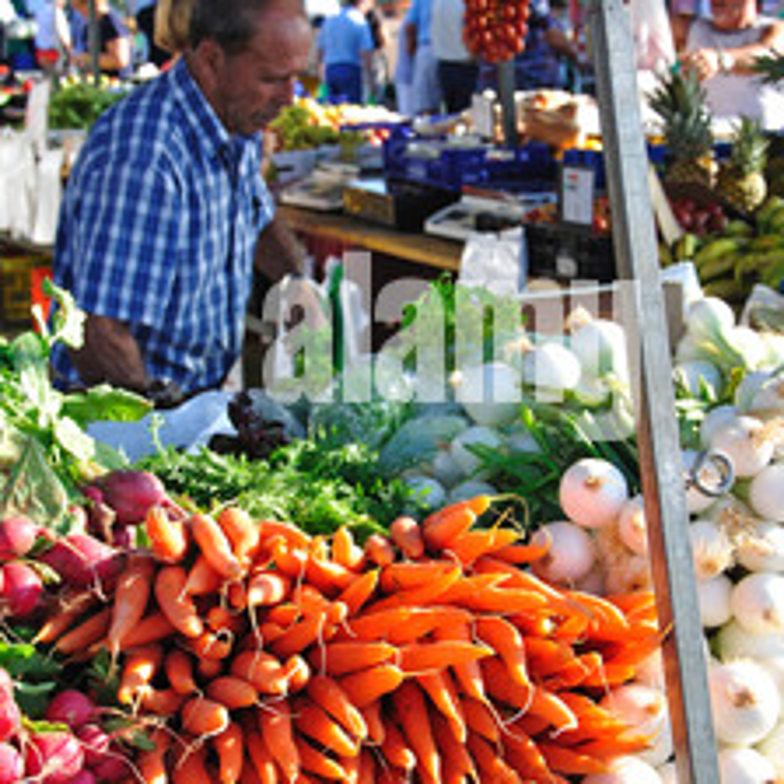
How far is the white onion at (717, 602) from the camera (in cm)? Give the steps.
Opposite edges: (714, 576), (718, 628)
Physical size ≈ 8.1 cm
Size in the image = √((718 − 714)² + (628 − 576)²) = 52 px
Focal length ≈ 1380 px
Distance from the camera = focal length × physical size / size in the image = 1380 × 8.1 / 52 = 215.0 cm
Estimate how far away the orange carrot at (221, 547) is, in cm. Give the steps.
Opposite edges: (196, 514), (235, 581)
Physical size ≈ 10.9 cm
Size in the image = √((235 − 196)² + (581 − 514)²) = 78 px
Distance from the camera = focal length × physical size / size in the image = 1380 × 10.9 / 78 = 192.8 cm
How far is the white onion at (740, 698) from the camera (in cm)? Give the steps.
Opposite edges: (744, 660), (744, 746)
Physical size ≈ 12.8 cm
Size in the image = 746 − 660 = 86 px
Distance from the camera = focal length × physical size / size in the image = 1380 × 12.8 / 86 = 205.4 cm
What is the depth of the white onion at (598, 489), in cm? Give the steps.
Opposite edges: (593, 458), (593, 529)
Physical size ≈ 11.4 cm
Size in the image = 529 − 458 = 71 px
Distance from the camera = focal length × physical size / size in the image = 1380 × 11.4 / 71 = 221.6 cm
